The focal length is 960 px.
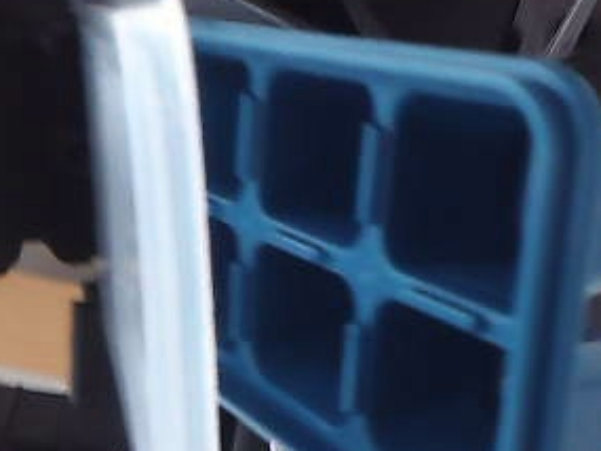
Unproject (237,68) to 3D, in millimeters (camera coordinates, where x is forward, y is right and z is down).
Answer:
(165, -11, -27)

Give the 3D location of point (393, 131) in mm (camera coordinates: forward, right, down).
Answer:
(135, 13, -13)

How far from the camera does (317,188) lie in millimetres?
167

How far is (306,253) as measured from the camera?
0.503 feet

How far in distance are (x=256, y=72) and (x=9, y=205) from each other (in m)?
0.094

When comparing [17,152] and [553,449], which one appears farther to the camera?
[17,152]

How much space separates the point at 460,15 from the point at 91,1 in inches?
74.31

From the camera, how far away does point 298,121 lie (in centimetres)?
16.3

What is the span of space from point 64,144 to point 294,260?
81 mm

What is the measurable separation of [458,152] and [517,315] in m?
0.032

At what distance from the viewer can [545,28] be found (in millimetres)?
2805

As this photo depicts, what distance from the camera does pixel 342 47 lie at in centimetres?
14.1

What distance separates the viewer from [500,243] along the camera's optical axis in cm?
14.1

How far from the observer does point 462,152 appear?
139 mm

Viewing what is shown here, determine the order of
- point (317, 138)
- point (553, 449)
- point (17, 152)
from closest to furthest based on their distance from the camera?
point (553, 449) < point (317, 138) < point (17, 152)

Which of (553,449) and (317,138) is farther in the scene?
(317,138)

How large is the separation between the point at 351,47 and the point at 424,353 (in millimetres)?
49

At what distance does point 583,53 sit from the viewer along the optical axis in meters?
2.293

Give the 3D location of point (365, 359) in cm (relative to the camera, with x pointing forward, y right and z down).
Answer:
(14.5, 1.0, 2.0)

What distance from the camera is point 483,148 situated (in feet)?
0.454

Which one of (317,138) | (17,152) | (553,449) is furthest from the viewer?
(17,152)

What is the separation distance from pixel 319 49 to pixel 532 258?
5.0 cm
